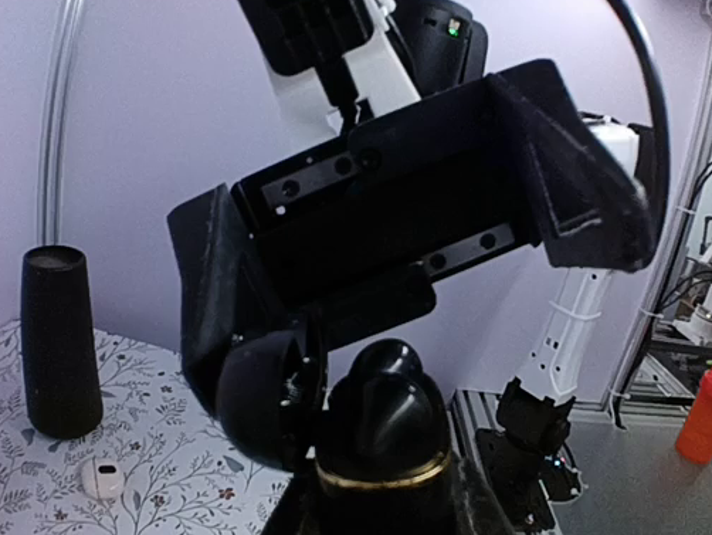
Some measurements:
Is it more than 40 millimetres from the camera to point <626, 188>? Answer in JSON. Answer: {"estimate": true}
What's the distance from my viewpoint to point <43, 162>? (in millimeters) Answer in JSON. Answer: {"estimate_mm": 670}
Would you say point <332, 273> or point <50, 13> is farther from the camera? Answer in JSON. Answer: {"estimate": "point <50, 13>"}
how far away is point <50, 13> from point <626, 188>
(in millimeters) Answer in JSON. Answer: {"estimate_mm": 813}
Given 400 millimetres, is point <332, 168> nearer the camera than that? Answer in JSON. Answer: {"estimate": true}
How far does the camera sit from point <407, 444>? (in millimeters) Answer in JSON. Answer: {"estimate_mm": 67}
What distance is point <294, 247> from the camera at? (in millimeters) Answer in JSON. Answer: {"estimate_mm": 166}
